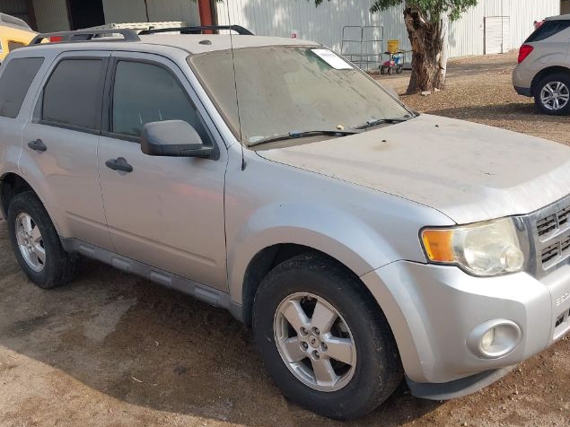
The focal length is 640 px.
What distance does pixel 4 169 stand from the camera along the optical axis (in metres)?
4.89

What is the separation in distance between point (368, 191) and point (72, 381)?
206cm

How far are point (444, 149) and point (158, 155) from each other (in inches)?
59.7

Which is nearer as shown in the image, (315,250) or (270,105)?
(315,250)

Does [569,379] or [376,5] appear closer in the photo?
[569,379]

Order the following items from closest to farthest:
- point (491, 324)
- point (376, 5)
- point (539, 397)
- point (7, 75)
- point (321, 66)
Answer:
point (491, 324) < point (539, 397) < point (321, 66) < point (7, 75) < point (376, 5)

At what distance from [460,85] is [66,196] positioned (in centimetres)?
1328

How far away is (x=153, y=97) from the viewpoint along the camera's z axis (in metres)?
3.80

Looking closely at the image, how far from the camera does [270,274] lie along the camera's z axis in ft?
10.3

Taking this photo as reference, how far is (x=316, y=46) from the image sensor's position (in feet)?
14.4

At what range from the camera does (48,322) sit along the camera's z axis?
4421 millimetres

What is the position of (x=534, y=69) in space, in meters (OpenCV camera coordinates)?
(4.22, -2.44, 10.63)

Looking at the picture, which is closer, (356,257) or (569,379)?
(356,257)

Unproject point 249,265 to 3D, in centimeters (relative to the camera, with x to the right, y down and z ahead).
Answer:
(-18, 27, 325)

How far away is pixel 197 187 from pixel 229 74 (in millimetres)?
751

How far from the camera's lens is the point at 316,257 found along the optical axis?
299cm

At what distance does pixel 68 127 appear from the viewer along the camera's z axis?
4310 millimetres

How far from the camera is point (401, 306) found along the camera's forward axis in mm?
2663

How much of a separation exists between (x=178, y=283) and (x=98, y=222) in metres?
0.80

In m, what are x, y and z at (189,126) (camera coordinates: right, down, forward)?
(-0.50, -0.46, 3.32)

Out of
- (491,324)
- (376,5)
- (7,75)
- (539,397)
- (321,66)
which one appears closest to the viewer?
(491,324)

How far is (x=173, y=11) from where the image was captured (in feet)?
67.2

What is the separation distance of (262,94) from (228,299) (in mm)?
1177
